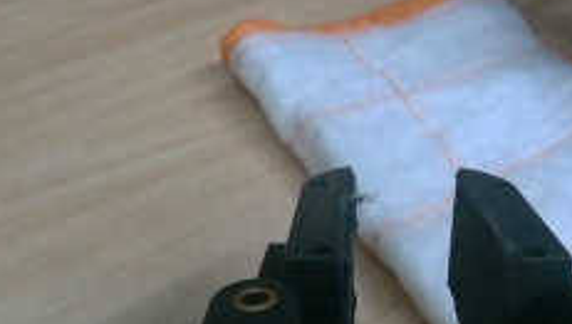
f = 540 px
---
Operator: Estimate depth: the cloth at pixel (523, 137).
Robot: 19.3 cm.
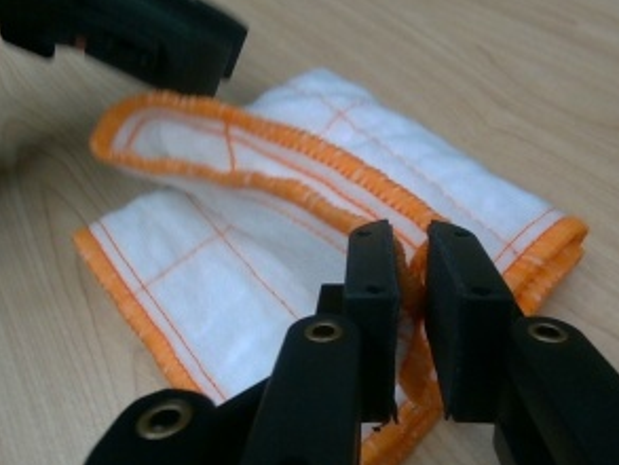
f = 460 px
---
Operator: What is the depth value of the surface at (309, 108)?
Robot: 18.3 cm.
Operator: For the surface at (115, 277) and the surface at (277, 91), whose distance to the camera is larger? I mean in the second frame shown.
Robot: The surface at (277, 91).
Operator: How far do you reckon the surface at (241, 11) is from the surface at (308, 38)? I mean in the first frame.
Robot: 4.3 cm.
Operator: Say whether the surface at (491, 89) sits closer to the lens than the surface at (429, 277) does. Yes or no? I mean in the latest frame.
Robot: No.
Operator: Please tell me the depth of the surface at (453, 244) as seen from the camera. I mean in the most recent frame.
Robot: 8.7 cm.
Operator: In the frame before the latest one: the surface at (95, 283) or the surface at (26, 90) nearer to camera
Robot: The surface at (95, 283).
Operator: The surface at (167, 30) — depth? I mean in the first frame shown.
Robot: 21.8 cm.
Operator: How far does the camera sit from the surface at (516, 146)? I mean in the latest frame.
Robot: 20.0 cm.
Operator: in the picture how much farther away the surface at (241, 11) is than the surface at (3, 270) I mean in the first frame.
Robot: 7.9 cm.
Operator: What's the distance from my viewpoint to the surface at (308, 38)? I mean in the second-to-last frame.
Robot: 20.0 cm.
